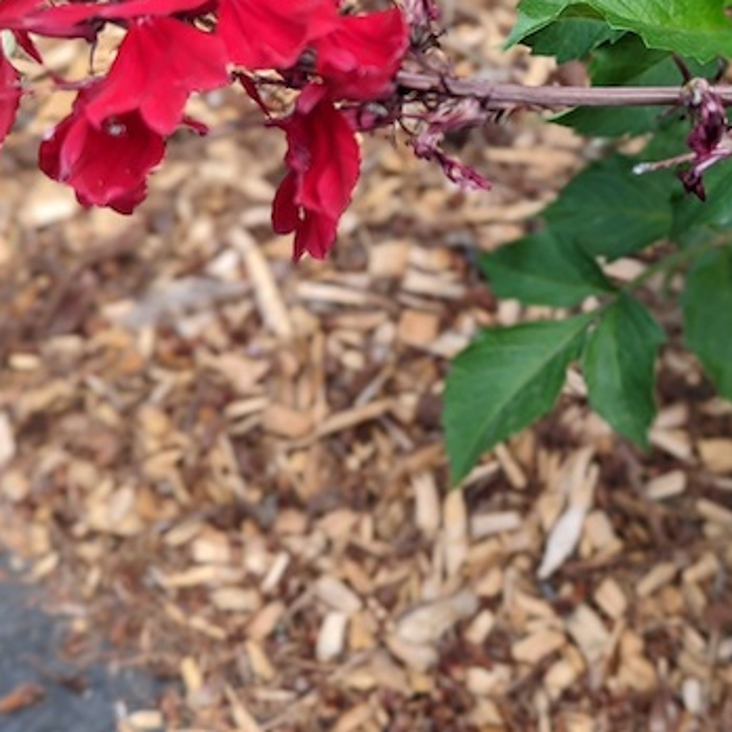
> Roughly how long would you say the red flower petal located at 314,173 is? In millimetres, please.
32 millimetres.
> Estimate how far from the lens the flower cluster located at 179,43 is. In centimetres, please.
44.9 centimetres.
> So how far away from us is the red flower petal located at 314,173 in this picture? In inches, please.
17.9 inches.
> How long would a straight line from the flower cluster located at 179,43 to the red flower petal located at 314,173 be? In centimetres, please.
3.6 centimetres.
